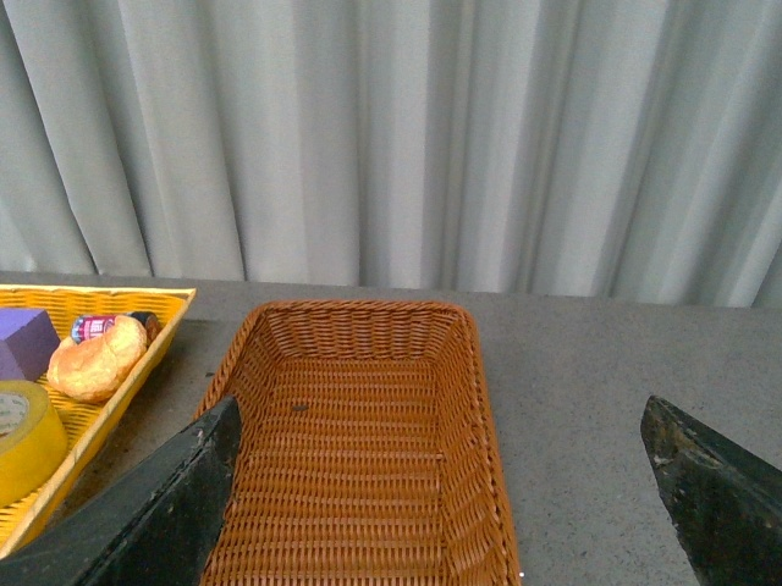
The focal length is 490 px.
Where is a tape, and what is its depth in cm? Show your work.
Location: (33, 440)
Opposite edges: (33, 383), (33, 490)
Size in the image = 490 − 383 = 107 px
Real size ≈ 9.0 cm
Depth = focal length × real size ÷ size in the image = 490 × 9.0 ÷ 107 = 41.2 cm
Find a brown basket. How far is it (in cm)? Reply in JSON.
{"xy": [368, 481], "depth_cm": 39.8}
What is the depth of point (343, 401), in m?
0.480
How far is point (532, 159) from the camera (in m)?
0.626
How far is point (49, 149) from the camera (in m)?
0.627
